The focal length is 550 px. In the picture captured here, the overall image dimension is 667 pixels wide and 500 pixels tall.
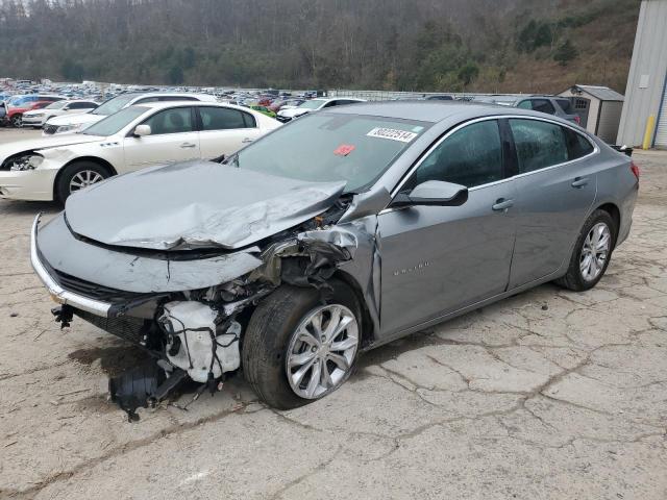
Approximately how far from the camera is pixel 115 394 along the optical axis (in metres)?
2.86

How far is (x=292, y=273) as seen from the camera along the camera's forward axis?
2.75m

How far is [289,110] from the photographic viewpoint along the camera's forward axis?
24625mm

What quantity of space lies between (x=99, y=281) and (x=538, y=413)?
237cm

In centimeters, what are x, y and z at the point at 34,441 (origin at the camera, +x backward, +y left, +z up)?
(-265, 143, -91)

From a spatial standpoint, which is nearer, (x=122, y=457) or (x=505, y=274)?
(x=122, y=457)

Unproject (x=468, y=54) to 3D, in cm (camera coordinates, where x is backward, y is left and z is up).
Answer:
(-7356, -1791, 2593)

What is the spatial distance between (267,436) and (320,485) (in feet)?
1.41

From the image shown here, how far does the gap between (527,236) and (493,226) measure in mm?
439

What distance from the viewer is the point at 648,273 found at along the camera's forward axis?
17.5 ft

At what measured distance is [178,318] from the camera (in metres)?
2.59

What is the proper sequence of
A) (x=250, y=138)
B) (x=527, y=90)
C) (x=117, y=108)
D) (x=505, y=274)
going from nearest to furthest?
(x=505, y=274) → (x=250, y=138) → (x=117, y=108) → (x=527, y=90)

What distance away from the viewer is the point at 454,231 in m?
3.40

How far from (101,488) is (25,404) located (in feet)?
2.94

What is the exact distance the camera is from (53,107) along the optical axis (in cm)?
2539

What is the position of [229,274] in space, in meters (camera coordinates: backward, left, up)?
(-2.55, 0.48, -0.11)

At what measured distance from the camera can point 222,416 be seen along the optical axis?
2.88 m

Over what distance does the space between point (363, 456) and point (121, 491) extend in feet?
3.49

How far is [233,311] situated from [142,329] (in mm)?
498

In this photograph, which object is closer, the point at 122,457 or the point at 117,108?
the point at 122,457

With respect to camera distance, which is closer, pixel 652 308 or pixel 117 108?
pixel 652 308

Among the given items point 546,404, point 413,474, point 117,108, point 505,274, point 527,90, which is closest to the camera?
point 413,474

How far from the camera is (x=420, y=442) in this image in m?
2.71
